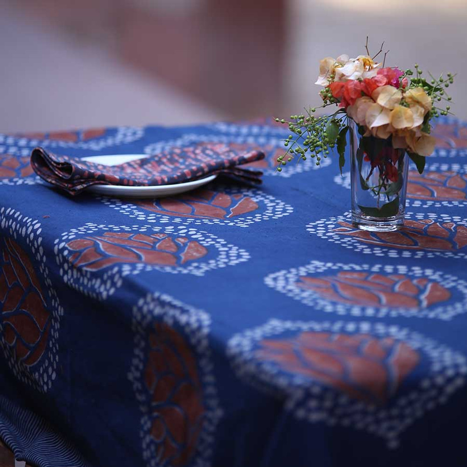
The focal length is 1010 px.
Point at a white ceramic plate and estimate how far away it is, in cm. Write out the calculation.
Location: (139, 189)
Endpoints: (82, 159), (213, 179)
Apparent size = √((213 - 82)² + (179 - 159)²) = 133 px
Physical size ≈ 19.0 cm
Depth = focal length × physical size / apparent size = 1010 × 19.0 / 133 = 144.3 cm
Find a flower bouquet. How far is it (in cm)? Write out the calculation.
Location: (371, 131)
Endpoints: (367, 40), (367, 229)
Apparent size = 229 - 40 = 189 px
Physical size ≈ 24.0 cm
Depth = focal length × physical size / apparent size = 1010 × 24.0 / 189 = 128.3 cm
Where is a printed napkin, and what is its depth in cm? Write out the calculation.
Location: (148, 167)
Endpoints: (34, 171), (262, 158)
Apparent size = √((262 - 34)² + (171 - 158)²) = 228 px
Physical size ≈ 34.1 cm
Depth = focal length × physical size / apparent size = 1010 × 34.1 / 228 = 151.1 cm
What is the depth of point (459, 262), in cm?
118.8
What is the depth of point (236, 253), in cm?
120.3
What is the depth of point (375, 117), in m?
1.236
